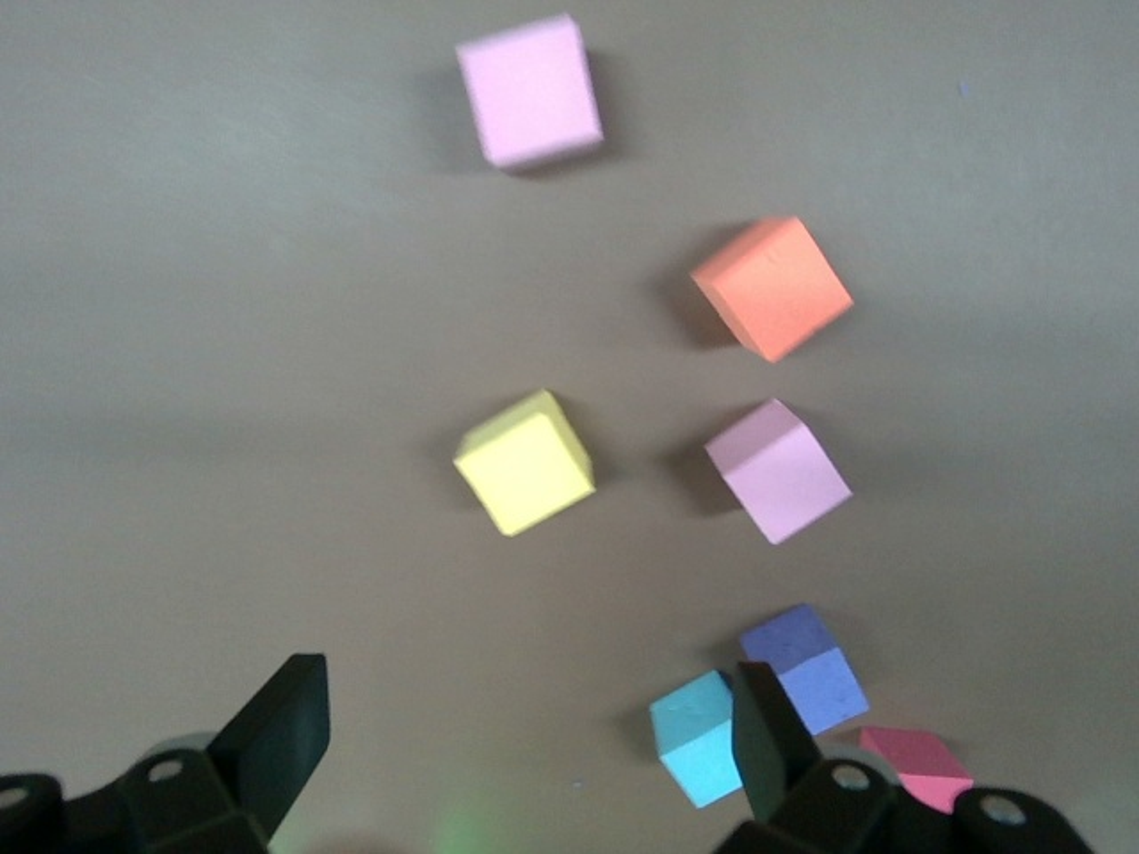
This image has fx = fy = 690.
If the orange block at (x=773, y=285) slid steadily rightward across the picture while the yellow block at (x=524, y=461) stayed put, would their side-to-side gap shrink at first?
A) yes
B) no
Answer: B
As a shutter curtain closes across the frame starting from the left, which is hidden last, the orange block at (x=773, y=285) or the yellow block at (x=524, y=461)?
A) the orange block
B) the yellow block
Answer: A
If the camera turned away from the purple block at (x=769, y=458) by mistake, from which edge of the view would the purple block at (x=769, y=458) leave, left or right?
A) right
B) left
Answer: A
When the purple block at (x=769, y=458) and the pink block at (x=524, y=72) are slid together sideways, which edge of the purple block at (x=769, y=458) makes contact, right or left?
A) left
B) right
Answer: A
